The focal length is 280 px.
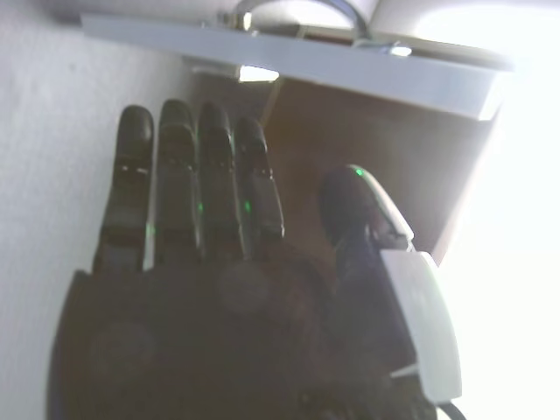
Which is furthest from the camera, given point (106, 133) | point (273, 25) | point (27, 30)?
point (273, 25)

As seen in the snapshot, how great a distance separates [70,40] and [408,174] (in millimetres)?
309

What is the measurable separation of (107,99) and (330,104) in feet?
0.772

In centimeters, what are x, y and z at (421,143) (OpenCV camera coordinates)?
(14.3, -8.4, 28.1)

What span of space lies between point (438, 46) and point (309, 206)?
21.3 cm

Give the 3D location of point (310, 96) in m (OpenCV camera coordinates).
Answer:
(0.036, -0.162, 0.349)

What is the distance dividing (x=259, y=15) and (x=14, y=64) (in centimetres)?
24.8

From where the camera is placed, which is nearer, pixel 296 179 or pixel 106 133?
pixel 106 133

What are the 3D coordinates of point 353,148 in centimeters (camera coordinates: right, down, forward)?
(8.2, -8.8, 31.8)

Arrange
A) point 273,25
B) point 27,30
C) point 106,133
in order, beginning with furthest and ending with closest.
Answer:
point 273,25 > point 106,133 > point 27,30

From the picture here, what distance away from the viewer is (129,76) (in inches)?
9.08

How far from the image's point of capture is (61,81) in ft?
0.637

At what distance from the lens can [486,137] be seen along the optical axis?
25.2cm

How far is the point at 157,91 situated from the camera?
25.6 centimetres

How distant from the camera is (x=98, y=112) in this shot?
8.85 inches

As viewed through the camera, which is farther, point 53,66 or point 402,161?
point 402,161

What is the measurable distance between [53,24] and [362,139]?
0.284 m

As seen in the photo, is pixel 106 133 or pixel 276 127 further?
pixel 276 127

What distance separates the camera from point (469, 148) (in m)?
0.259

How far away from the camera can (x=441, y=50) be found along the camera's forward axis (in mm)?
270

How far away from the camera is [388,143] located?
0.297m

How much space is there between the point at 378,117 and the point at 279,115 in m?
0.130

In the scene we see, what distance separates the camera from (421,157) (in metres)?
0.280
